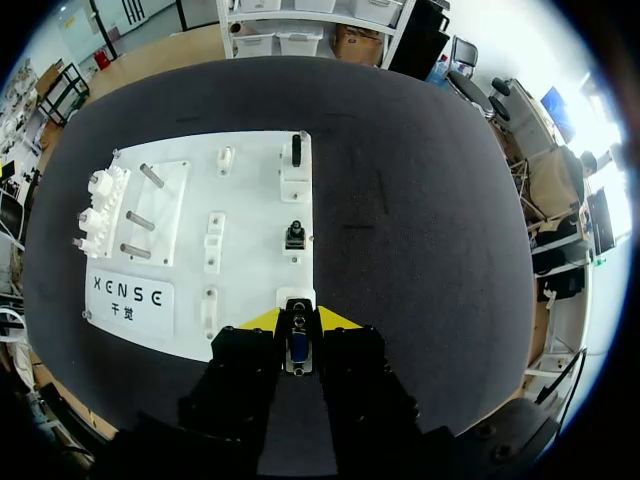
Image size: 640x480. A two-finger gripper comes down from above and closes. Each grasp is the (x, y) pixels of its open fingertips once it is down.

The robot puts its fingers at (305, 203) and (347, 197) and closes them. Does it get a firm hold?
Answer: No

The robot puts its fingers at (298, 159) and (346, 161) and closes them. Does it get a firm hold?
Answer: No

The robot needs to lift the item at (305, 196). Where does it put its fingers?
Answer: [[273, 164], [317, 160]]

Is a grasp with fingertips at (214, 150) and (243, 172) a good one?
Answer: Yes

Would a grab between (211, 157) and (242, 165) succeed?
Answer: Yes

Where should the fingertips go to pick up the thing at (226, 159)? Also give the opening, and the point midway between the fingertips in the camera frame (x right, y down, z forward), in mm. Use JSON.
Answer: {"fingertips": [[212, 159], [241, 162]], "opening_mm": 36, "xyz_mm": [-89, -79, 209]}

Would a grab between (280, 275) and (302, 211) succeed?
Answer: Yes

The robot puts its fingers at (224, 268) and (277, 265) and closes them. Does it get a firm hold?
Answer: No

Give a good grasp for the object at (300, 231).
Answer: [[271, 242], [316, 242]]

